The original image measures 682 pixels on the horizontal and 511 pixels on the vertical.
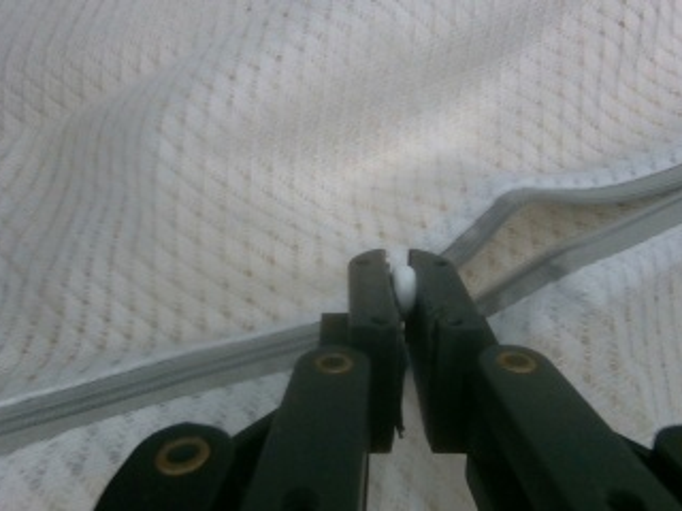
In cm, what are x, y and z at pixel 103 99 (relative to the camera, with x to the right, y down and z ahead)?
(-7.6, -5.0, 15.0)

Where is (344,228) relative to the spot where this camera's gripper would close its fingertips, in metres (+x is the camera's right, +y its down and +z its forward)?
(-0.011, -0.014, 0.021)

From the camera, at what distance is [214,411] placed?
99 millimetres

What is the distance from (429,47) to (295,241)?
0.239 feet

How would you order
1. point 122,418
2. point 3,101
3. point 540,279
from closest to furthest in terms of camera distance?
1. point 122,418
2. point 540,279
3. point 3,101

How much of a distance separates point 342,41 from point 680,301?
12.2 cm

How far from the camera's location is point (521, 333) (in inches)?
4.70

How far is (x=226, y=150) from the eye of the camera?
0.463ft

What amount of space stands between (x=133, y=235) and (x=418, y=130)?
0.090 metres

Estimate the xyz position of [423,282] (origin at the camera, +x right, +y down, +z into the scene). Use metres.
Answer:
(0.015, 0.005, 0.086)

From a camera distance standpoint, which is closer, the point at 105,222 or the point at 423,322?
the point at 423,322

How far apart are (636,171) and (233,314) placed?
0.120m

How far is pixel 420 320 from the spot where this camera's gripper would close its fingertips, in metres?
0.032

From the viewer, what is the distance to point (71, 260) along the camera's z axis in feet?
0.447

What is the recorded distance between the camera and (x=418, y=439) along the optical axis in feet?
0.328

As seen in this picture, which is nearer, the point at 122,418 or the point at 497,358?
the point at 497,358

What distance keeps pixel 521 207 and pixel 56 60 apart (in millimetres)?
155

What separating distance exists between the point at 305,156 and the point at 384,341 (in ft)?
0.264

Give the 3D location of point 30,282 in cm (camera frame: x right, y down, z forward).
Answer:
(-8.9, 0.8, 13.5)

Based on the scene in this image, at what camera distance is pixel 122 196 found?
14.0 centimetres

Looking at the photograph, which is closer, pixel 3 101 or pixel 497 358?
pixel 497 358

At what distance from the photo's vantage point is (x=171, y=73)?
149 millimetres

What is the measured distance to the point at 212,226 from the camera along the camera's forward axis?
13.6 centimetres

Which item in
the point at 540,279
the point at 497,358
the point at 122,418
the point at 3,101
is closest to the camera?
the point at 497,358

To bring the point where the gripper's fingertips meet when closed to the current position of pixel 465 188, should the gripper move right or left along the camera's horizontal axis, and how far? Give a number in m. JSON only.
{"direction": "right", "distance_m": 0.024}

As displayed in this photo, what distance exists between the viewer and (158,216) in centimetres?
13.8

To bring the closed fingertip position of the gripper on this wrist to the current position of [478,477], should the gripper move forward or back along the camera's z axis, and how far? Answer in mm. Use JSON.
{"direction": "back", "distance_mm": 45}
